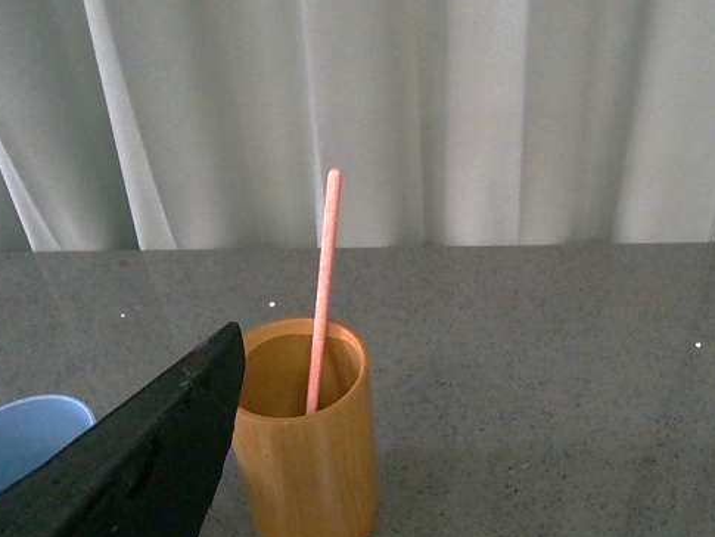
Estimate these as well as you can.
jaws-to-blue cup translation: Left 0.24 m, then down 0.21 m, then forward 0.14 m
